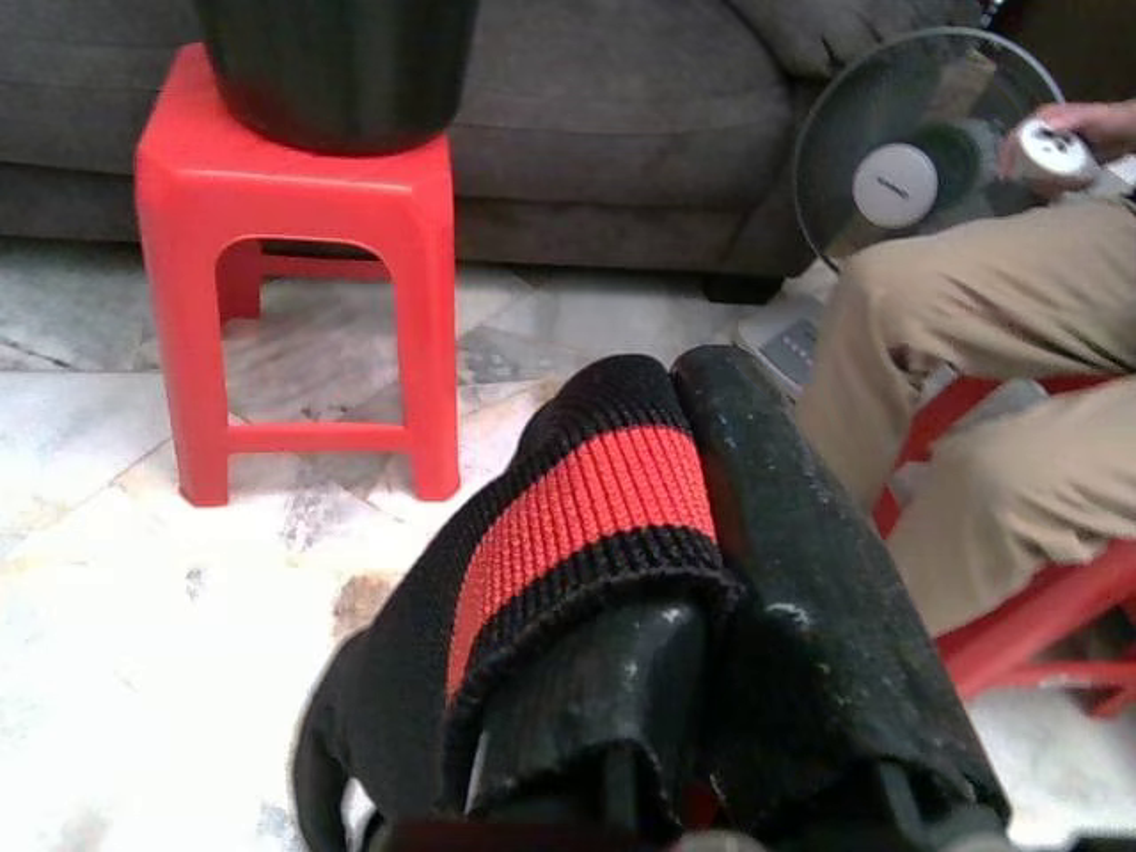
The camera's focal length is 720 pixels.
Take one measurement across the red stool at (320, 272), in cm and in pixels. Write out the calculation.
True span: about 27.6 cm
Endpoints: (150, 277), (453, 269)
Span in pixels = sqrt((453 - 150)^2 + (277 - 269)^2) = 303 px
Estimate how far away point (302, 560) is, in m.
0.851
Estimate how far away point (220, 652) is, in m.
0.771
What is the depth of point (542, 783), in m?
0.070
